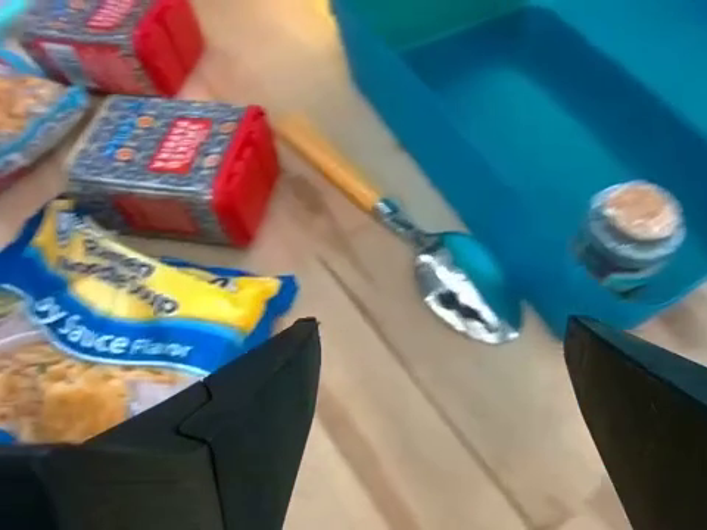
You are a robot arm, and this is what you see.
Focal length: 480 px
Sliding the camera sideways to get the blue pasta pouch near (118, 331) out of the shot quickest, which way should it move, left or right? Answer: Right.
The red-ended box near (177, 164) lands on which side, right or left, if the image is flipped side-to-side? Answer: Right.
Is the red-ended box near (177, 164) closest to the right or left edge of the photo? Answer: Left.
